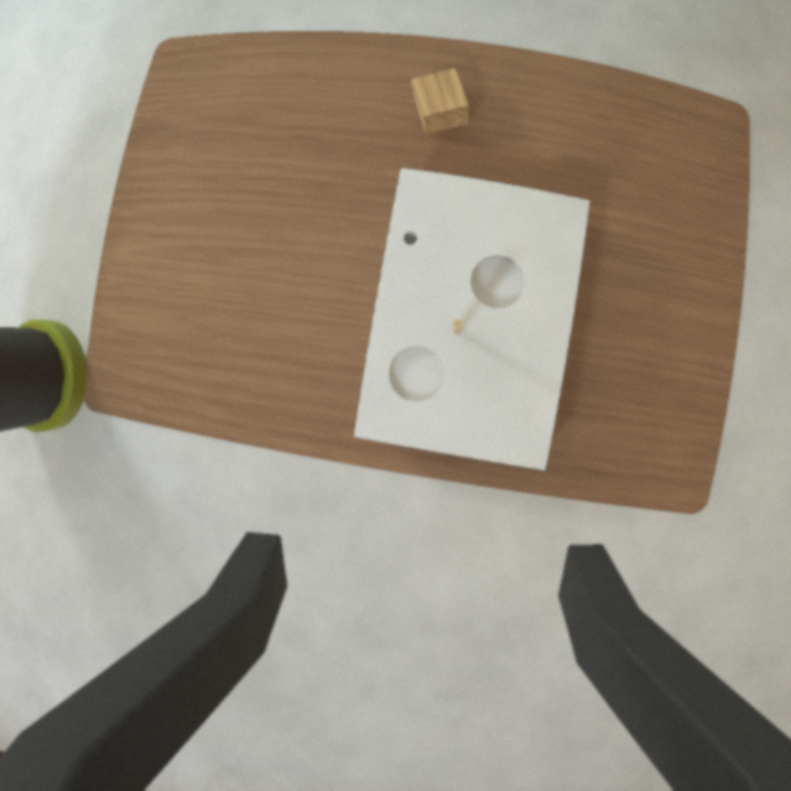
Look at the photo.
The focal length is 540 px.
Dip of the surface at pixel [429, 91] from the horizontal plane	0 degrees
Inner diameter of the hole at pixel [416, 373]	3.2 centimeters
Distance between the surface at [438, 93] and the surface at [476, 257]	11.6 centimeters
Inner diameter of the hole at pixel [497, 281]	3.1 centimeters
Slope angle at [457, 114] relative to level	89 degrees
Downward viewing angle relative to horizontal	82 degrees
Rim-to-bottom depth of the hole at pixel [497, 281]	1.0 centimeters
